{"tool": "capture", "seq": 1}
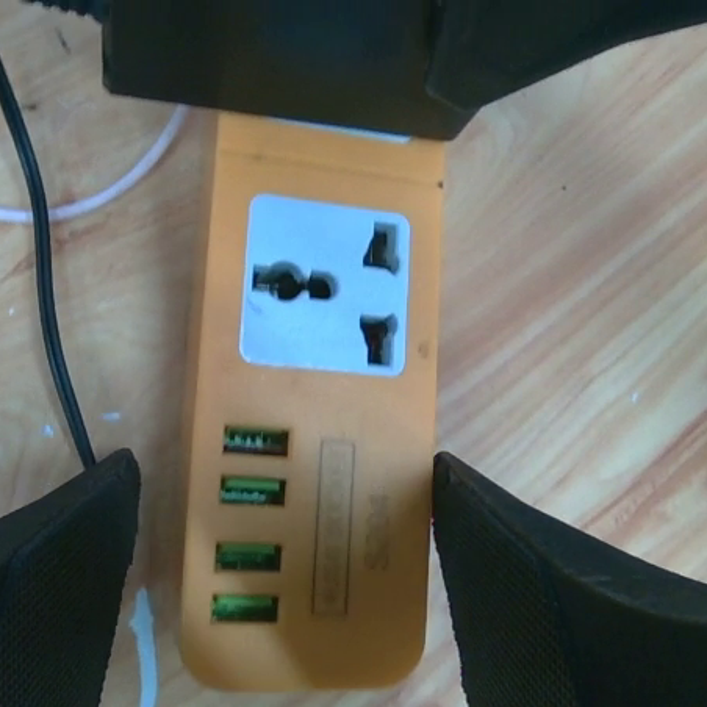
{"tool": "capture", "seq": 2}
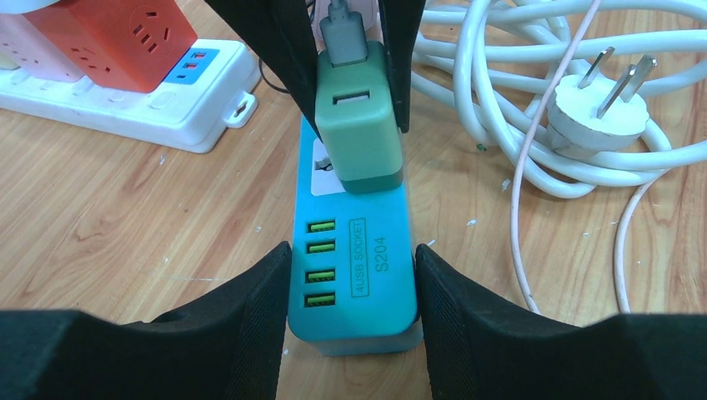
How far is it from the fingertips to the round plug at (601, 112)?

0.101 m.

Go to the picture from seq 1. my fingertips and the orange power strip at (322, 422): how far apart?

Something like 0.022 m.

